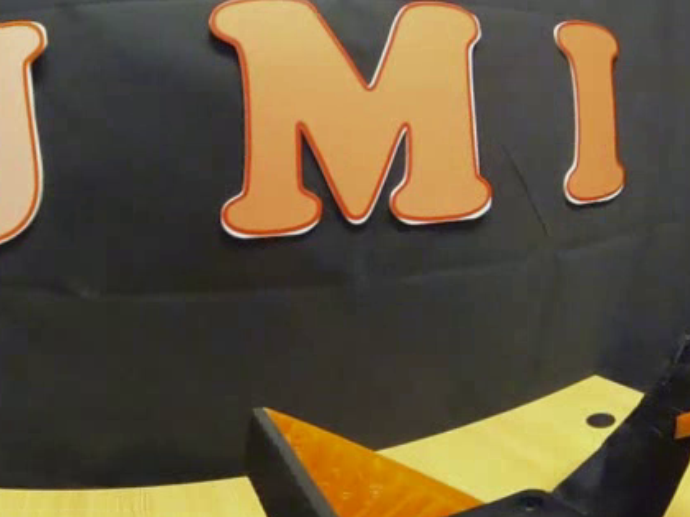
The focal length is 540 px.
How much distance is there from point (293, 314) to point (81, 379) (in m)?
0.296

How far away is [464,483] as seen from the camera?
67.0cm

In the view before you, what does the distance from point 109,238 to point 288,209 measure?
0.228 metres

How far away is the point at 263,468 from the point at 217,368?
1.811ft

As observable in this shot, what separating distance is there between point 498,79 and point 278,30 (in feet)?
1.153

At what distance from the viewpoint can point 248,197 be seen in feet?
2.078

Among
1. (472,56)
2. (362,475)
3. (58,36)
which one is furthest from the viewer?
(472,56)

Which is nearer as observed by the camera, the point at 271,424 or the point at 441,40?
the point at 271,424

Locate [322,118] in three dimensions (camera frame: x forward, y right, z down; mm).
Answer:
(647, -21, -196)

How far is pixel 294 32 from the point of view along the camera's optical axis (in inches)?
24.40

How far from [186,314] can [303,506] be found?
0.563m

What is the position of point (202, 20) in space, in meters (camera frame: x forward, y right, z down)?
(0.590, -0.160, -0.343)

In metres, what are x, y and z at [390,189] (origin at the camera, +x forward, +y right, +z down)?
(0.698, 0.063, -0.099)

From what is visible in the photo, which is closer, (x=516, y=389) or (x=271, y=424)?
(x=271, y=424)

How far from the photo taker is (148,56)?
574 mm

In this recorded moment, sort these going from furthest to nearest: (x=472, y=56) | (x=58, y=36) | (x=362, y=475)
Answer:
(x=472, y=56) → (x=58, y=36) → (x=362, y=475)

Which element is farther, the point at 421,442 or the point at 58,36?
the point at 421,442

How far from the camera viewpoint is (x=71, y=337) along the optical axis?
599mm

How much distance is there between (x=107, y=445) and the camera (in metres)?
0.639

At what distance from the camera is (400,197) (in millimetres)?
702

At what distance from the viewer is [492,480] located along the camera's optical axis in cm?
66.9

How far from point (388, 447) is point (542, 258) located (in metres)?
0.403

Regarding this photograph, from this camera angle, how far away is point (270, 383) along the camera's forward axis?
27.47 inches
